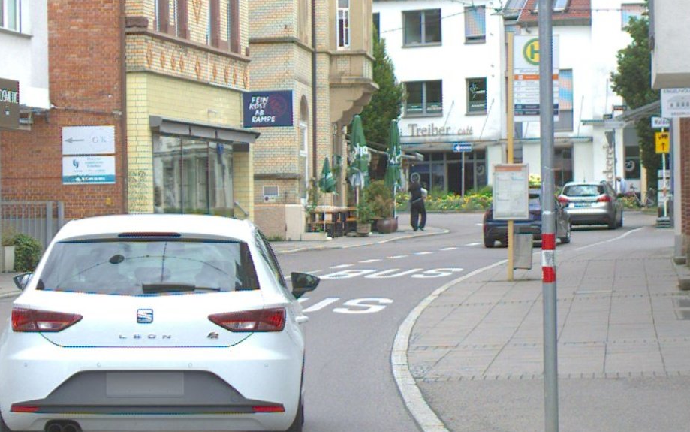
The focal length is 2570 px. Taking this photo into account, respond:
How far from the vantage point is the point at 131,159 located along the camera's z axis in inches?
2218

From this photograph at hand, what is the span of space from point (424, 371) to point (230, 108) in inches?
1532

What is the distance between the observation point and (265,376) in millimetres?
13656

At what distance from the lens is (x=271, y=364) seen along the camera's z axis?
45.1 ft

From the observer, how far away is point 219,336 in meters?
13.7

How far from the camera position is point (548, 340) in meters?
26.6

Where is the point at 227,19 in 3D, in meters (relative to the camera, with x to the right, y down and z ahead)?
(-2.81, -4.68, 61.72)

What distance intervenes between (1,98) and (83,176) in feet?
47.7

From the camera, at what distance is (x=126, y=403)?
1359cm

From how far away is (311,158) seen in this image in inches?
2832

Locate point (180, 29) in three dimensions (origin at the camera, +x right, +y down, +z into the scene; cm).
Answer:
(-365, -410, 5694)

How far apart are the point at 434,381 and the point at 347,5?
55.6 m

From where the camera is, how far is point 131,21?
56336 mm

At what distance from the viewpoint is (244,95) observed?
62.7 m

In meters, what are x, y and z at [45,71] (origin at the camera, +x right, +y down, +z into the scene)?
(-5.58, -2.67, 47.73)
